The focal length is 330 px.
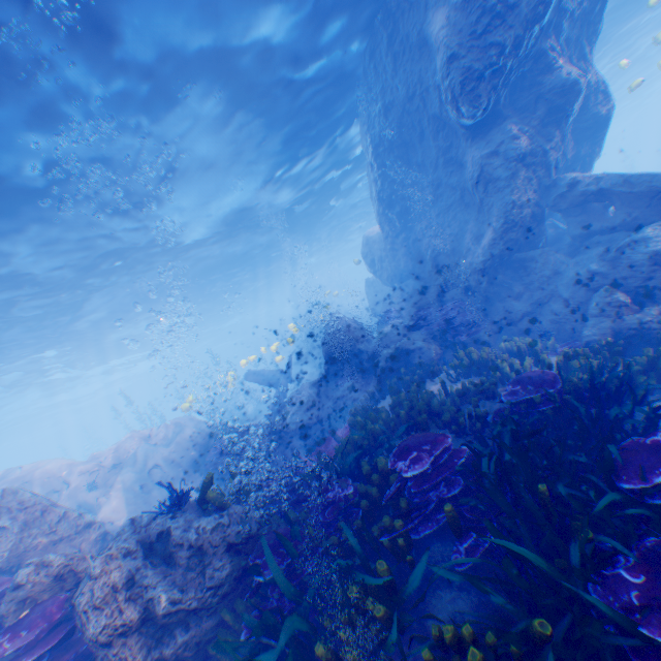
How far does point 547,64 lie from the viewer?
966 centimetres

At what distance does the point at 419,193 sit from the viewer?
13.9 m

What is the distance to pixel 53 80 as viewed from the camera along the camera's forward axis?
773 centimetres

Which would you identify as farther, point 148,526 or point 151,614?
point 148,526

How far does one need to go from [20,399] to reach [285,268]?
103 feet

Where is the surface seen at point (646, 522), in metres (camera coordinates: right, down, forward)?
(3.40, 2.07, 3.56)

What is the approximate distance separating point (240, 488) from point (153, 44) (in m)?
10.4

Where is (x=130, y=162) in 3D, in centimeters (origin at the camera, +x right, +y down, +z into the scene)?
(-684, -574, 1131)

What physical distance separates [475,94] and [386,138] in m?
4.75

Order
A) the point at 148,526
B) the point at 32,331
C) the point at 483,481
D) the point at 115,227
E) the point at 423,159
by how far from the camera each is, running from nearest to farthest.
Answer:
1. the point at 483,481
2. the point at 148,526
3. the point at 423,159
4. the point at 115,227
5. the point at 32,331

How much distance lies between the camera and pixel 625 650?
116 inches

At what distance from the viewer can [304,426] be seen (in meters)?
14.2

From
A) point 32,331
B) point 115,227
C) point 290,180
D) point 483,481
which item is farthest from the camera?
point 32,331

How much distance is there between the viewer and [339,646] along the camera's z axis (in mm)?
3955

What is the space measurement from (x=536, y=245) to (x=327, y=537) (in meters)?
11.4

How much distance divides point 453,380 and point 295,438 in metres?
8.75

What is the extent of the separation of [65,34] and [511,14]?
10418mm

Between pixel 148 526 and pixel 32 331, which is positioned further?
pixel 32 331

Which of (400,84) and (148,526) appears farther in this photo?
(400,84)

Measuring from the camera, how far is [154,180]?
12.8 metres

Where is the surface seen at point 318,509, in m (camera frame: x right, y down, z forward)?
(-0.19, 2.89, 5.34)

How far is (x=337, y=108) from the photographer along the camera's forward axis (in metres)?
14.2

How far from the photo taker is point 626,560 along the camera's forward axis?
3.10 m
